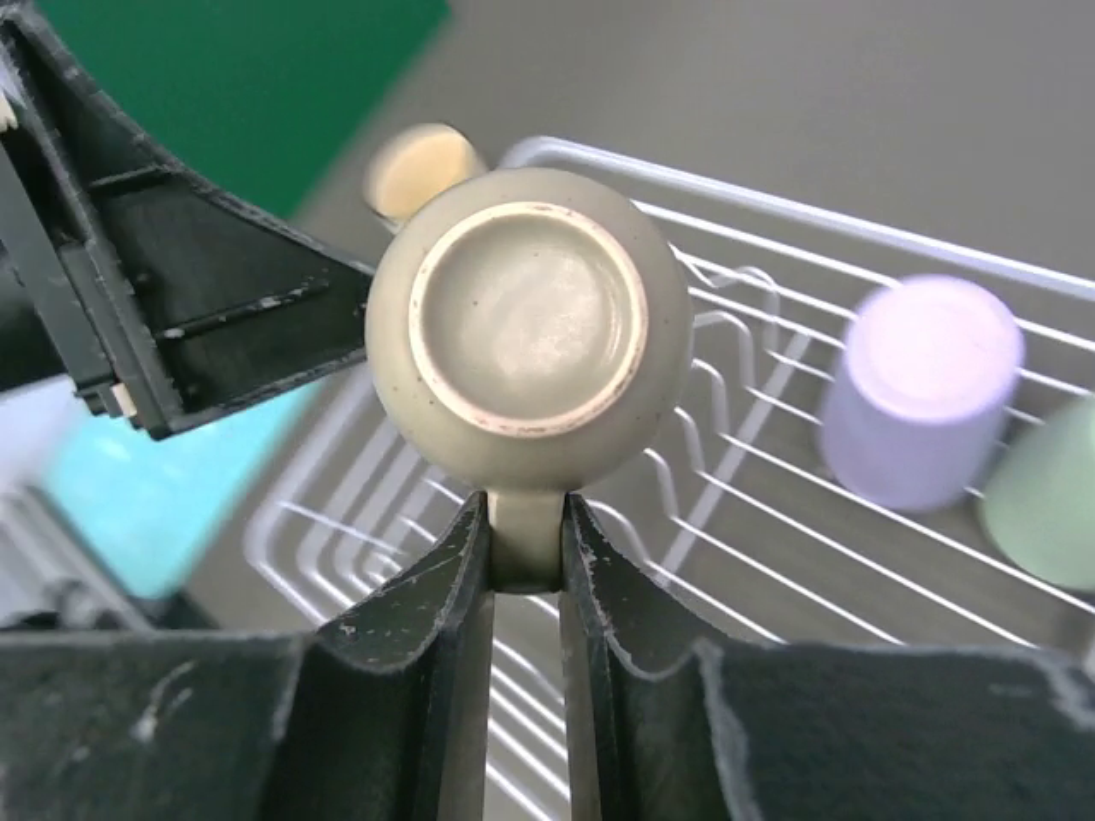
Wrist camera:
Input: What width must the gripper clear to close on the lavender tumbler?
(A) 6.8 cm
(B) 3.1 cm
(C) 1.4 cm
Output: A
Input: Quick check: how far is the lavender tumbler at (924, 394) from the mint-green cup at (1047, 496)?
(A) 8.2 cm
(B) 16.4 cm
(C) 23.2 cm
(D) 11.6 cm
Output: A
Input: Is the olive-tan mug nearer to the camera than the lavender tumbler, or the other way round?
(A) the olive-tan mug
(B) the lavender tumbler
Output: A
